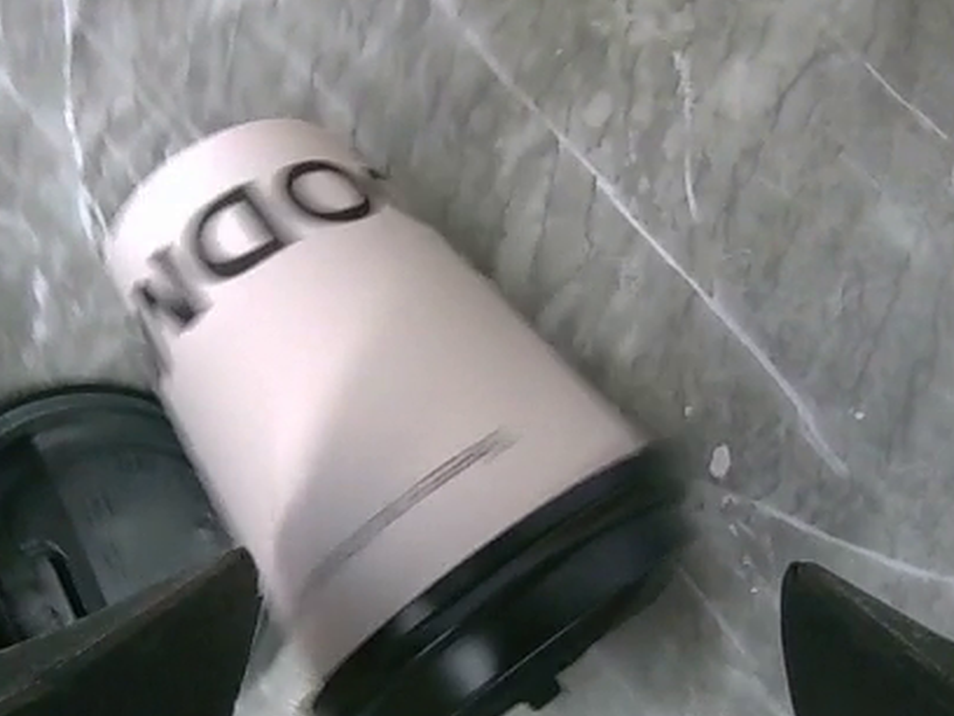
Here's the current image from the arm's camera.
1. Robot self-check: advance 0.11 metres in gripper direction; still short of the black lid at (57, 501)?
No
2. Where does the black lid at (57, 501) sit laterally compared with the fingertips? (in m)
Left 0.117 metres
